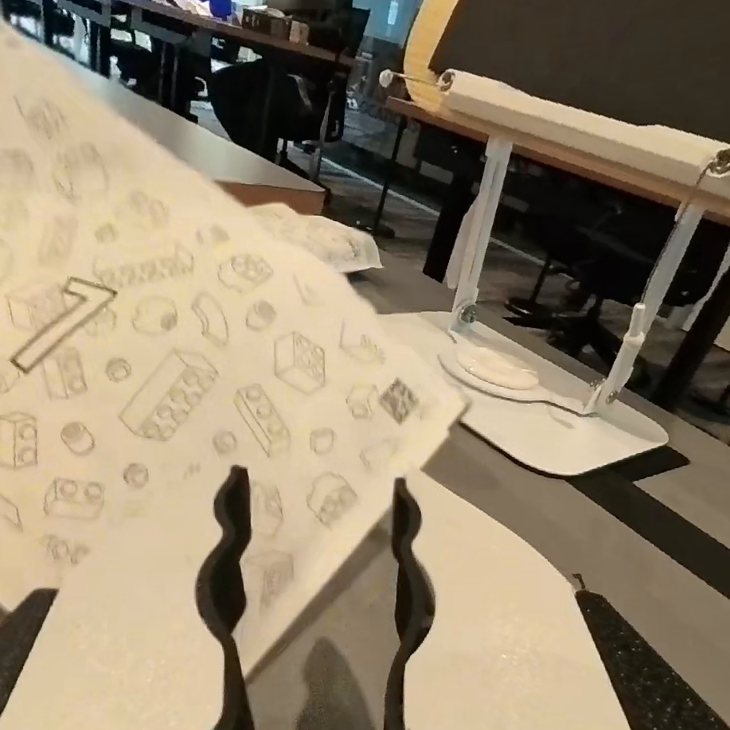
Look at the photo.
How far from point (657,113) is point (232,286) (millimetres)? ~290 mm
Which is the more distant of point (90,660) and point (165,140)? point (165,140)
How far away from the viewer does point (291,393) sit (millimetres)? ~186 mm
